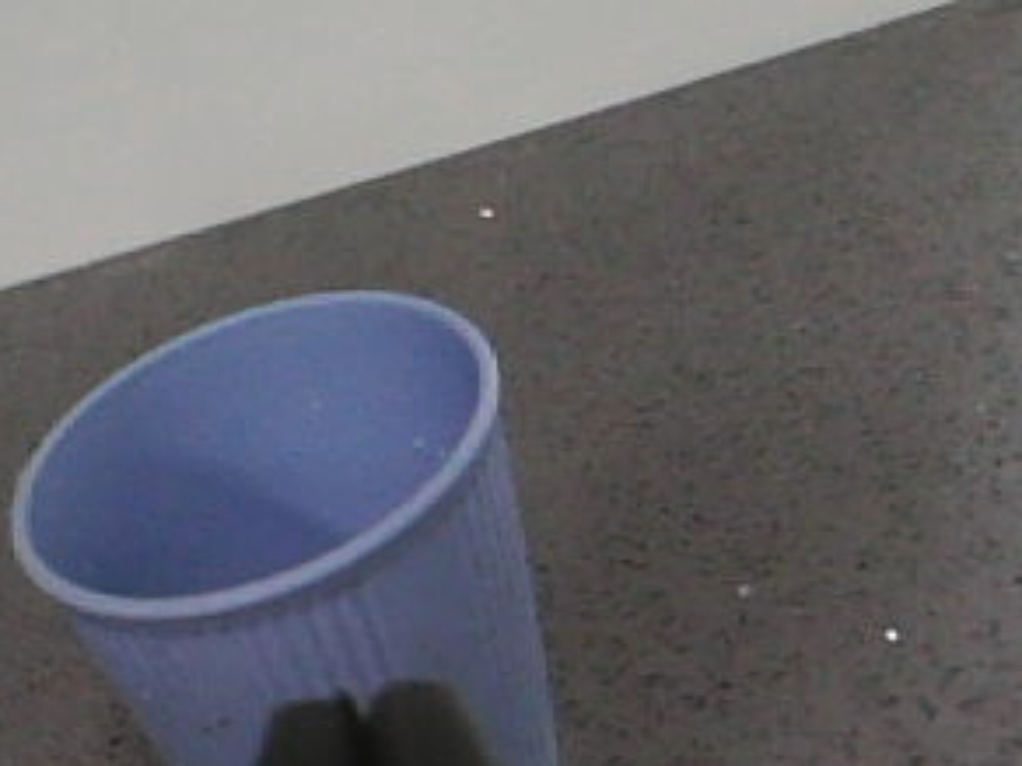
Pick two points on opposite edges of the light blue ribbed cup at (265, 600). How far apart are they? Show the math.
True size ≈ 7.2 cm
Opposite edges: (78, 631), (528, 559)
Apparent size = √((528 - 78)² + (631 - 559)²) = 456 px
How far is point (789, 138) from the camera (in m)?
0.516
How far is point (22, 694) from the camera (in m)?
0.410
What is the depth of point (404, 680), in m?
0.257
